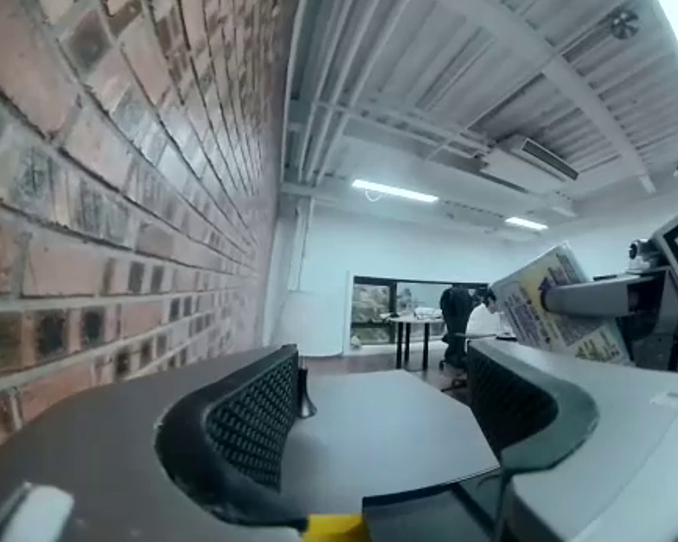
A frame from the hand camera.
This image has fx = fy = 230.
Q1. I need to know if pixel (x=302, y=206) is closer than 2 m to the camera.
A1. no

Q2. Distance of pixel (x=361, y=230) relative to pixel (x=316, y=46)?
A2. approx 284.0 cm

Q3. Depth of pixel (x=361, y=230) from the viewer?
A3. Estimated at 393.5 cm.

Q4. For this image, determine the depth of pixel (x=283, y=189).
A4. The depth is 320.9 cm.

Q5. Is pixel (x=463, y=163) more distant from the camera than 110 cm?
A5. yes

